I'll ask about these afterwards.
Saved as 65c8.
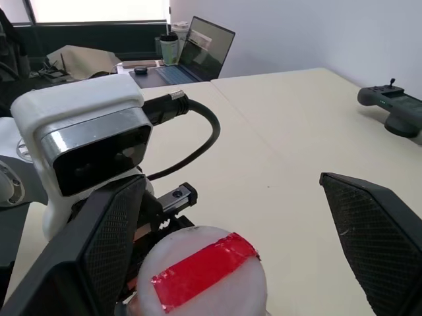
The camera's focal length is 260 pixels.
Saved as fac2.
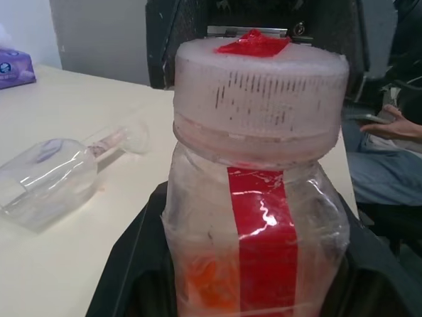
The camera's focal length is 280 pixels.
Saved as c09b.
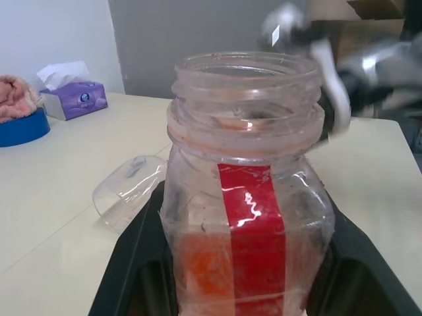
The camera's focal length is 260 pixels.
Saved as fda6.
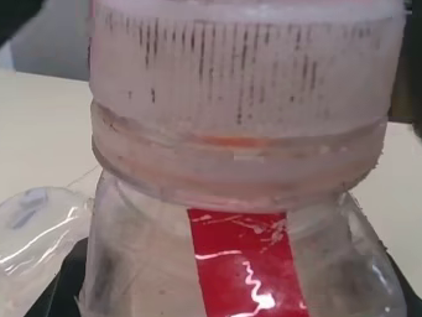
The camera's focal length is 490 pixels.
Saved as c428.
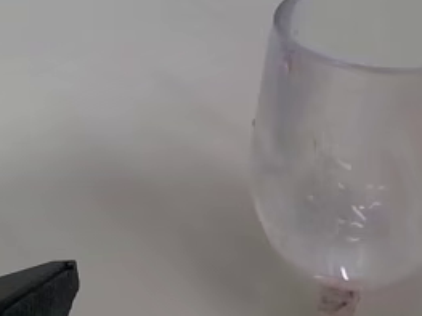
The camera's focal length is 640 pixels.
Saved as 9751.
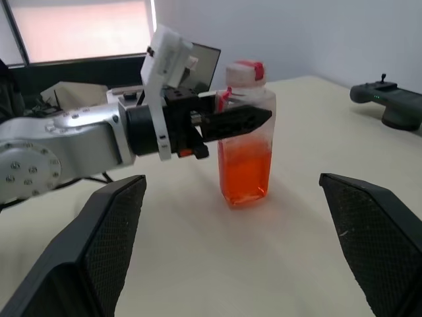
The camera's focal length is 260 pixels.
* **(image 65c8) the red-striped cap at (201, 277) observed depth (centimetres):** 8.8
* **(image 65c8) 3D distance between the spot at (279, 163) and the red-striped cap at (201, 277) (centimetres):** 37.4
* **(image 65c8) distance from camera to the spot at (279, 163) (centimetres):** 44.0
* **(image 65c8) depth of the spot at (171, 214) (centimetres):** 15.4
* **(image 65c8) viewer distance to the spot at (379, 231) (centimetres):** 6.9
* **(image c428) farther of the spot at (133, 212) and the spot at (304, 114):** spot at (133, 212)
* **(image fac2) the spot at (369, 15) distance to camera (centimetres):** 6.3
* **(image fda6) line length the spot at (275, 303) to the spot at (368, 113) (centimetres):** 2.5
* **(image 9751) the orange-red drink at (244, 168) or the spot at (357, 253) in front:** spot at (357, 253)
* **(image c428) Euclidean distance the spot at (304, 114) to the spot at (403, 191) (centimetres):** 3.8
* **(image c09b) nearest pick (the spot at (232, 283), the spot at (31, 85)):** spot at (232, 283)
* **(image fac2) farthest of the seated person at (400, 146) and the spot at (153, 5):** seated person at (400, 146)
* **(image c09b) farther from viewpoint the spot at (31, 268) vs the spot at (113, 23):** spot at (113, 23)
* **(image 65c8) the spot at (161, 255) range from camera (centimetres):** 9.6
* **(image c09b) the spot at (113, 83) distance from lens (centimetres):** 86.3
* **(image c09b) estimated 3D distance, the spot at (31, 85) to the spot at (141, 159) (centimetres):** 49.3
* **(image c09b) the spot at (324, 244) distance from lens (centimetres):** 6.1
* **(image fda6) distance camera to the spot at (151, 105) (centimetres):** 5.6
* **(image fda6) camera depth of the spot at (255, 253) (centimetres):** 5.7
